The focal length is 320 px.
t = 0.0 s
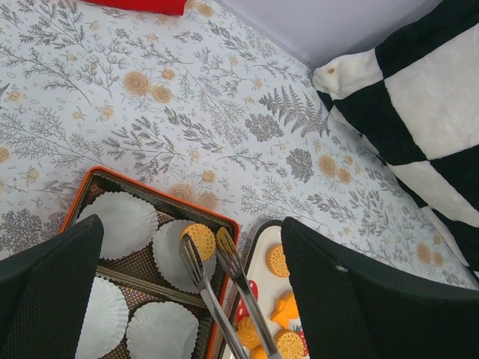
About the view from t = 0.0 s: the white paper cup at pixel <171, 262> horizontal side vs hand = Left.
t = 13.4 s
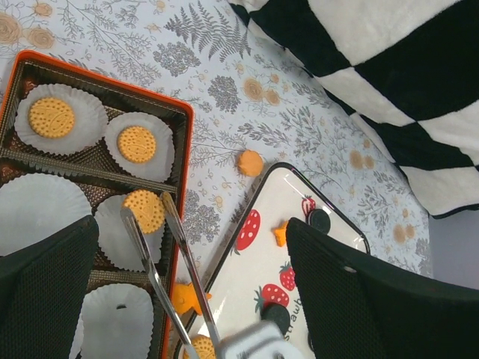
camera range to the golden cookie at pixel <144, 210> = 13 in.
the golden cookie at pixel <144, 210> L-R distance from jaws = Left 2 in.
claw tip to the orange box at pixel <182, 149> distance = 10 in.
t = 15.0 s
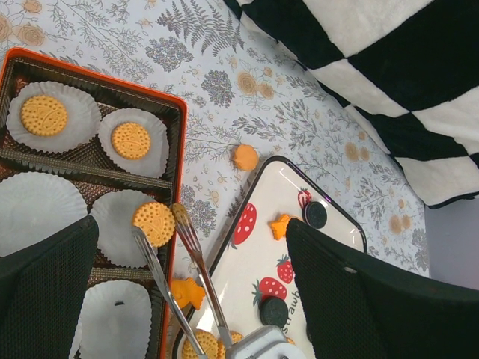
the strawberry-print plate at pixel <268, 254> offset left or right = Right 4 in.
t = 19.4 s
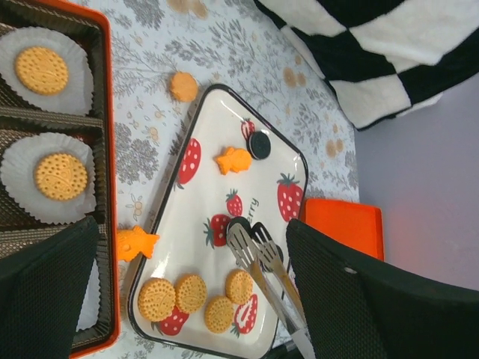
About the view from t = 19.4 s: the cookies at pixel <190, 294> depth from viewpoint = 16 in.
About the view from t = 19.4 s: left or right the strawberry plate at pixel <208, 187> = Right.
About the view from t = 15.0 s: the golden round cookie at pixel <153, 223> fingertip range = 7 in.
